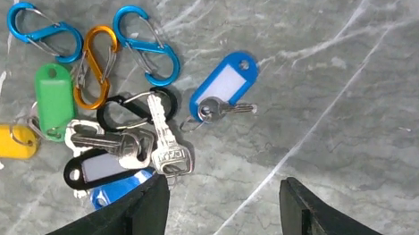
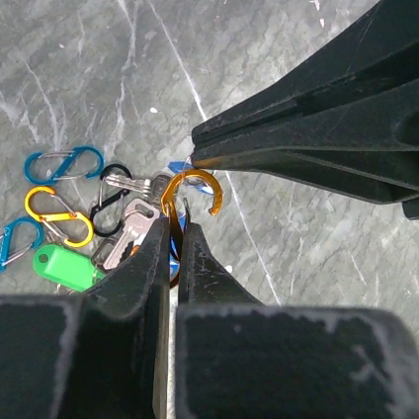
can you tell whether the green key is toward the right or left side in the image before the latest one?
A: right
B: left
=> B
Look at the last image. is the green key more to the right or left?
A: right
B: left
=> B
